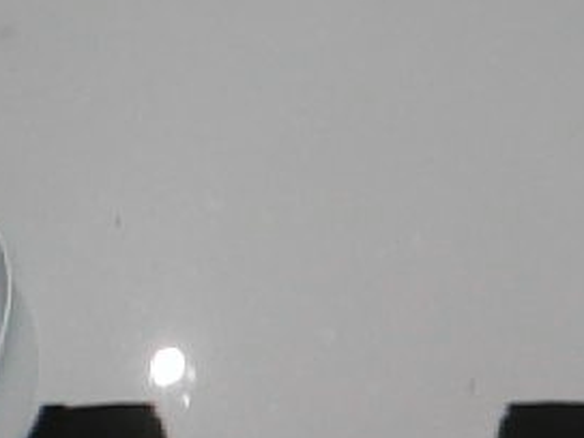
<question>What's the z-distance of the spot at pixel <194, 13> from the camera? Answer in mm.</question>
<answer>586 mm.</answer>
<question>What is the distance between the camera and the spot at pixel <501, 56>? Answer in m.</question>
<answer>0.54 m.</answer>
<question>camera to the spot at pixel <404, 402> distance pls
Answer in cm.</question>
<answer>42 cm.</answer>
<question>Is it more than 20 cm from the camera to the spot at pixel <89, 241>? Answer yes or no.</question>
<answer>Yes.</answer>
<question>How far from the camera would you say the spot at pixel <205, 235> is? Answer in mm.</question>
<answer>488 mm.</answer>
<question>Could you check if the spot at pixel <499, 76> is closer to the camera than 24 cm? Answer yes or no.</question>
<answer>No.</answer>
